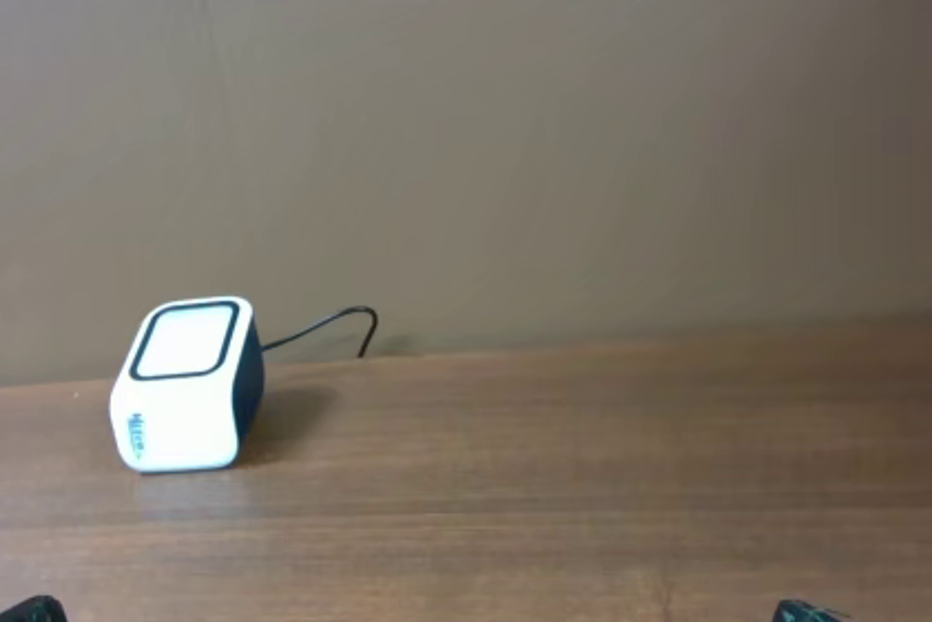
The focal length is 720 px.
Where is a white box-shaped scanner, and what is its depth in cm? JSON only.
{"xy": [187, 395], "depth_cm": 48.8}
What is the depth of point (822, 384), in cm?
50.9
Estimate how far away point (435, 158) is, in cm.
58.5
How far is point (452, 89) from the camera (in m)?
0.56
